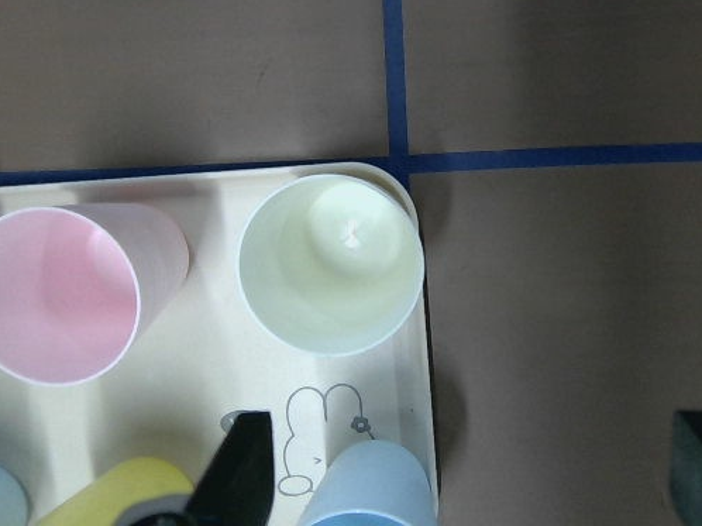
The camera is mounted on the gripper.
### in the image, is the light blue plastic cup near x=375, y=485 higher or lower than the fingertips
Lower.

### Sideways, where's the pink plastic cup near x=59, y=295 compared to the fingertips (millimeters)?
Left 194 mm.

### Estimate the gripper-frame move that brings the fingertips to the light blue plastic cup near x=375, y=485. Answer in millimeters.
Left 38 mm, down 97 mm and forward 136 mm.

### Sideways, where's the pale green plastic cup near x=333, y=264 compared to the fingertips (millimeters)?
Left 65 mm.

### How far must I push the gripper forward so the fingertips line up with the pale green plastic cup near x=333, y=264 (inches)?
7.6 in.

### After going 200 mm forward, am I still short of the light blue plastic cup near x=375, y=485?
No.

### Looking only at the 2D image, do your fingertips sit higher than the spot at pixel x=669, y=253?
No.

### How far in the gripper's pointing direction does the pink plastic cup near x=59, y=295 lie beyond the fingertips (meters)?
0.158 m.

